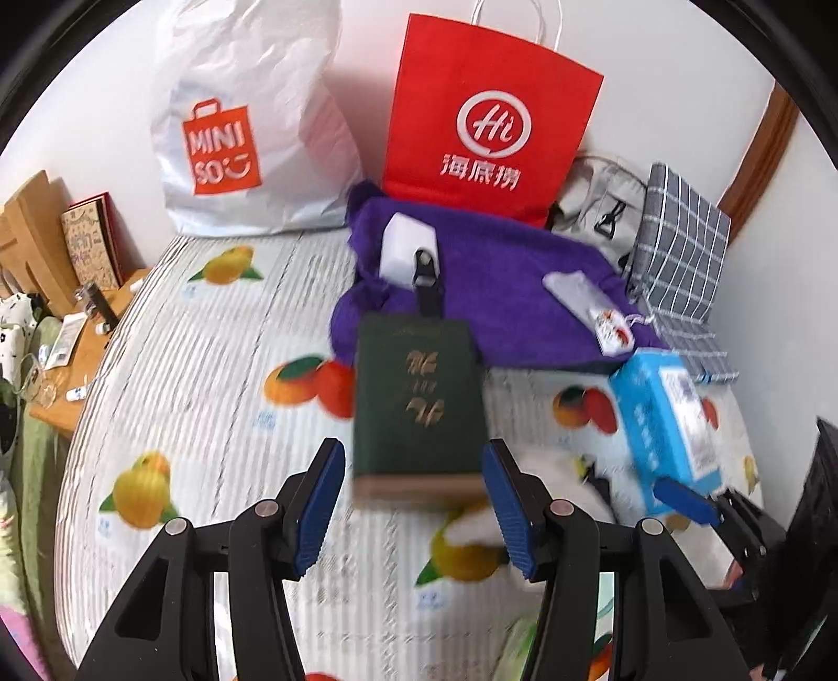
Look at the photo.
1. What's the minimum gripper opening that fits around the dark green book at pixel 420,415, in centimetres? No need to be exact. Format: JSON
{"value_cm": 7}
2. Which object lies further away from the lens, the white MINISO bag at pixel 254,145 or the red paper bag at pixel 490,112? Format: JSON
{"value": "red paper bag"}
3. Distance of the purple towel at pixel 496,263 from the lens, in centimetres? No need to be exact. Format: JSON
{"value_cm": 37}
